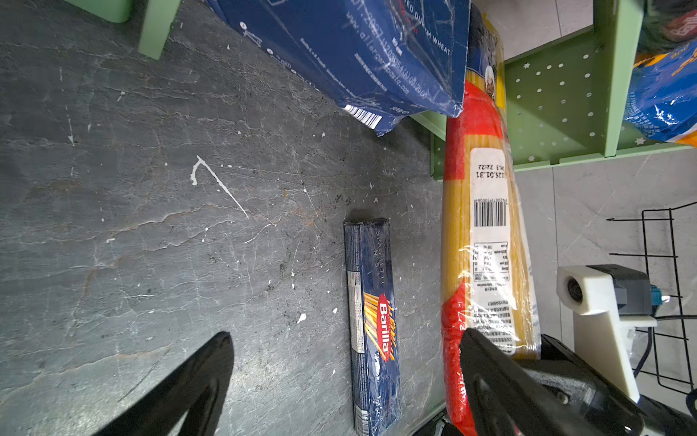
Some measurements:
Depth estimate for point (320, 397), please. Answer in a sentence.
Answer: In camera coordinates, point (320, 397) has a depth of 29.9 centimetres.
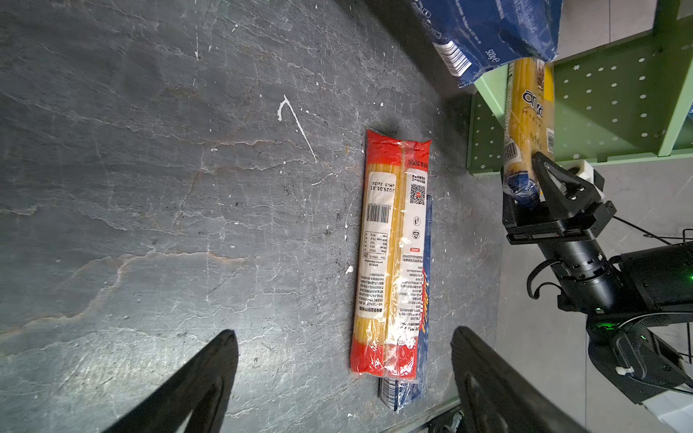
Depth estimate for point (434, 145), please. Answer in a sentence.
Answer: In camera coordinates, point (434, 145) has a depth of 44.4 centimetres.
